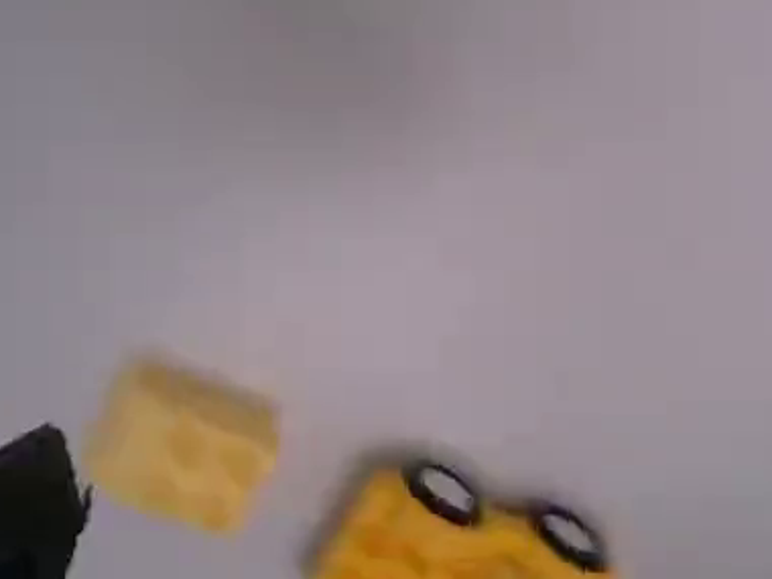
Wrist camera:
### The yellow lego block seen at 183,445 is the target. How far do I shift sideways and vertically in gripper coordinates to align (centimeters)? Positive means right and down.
[-7.6, 9.0]

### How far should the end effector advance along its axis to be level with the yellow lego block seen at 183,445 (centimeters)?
9.4

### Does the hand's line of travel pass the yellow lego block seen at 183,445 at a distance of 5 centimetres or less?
nope

